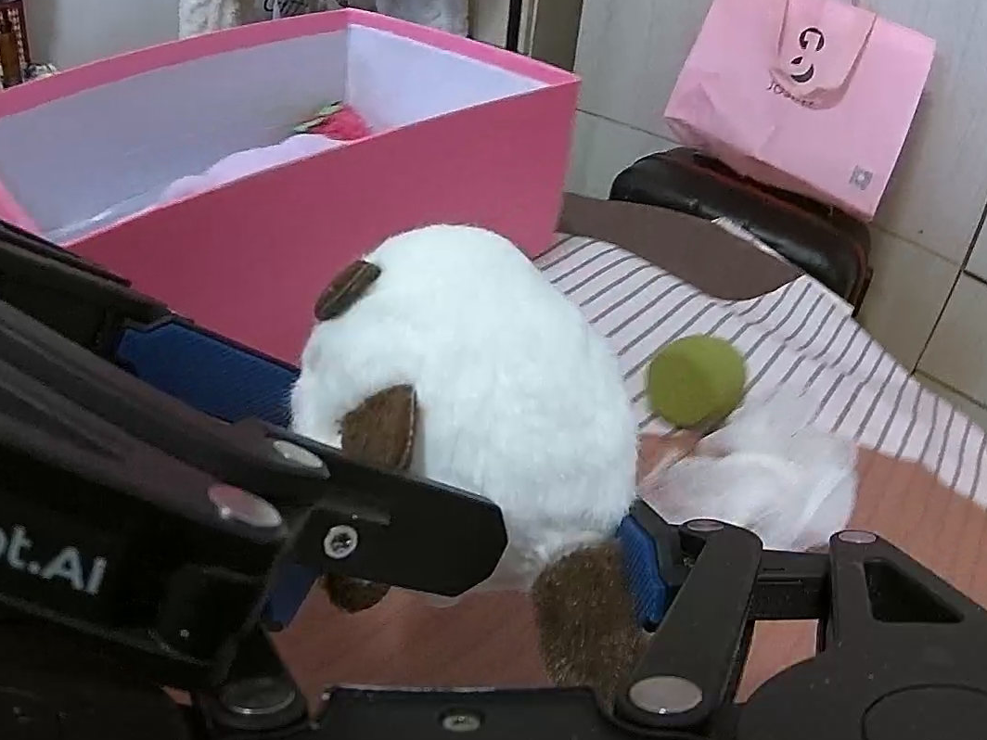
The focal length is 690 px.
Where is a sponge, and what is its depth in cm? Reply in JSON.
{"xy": [694, 377], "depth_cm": 29.6}
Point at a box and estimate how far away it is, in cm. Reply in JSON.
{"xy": [107, 155], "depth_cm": 37.2}
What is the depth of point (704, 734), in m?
0.052
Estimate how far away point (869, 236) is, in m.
0.832
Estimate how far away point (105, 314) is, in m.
0.139
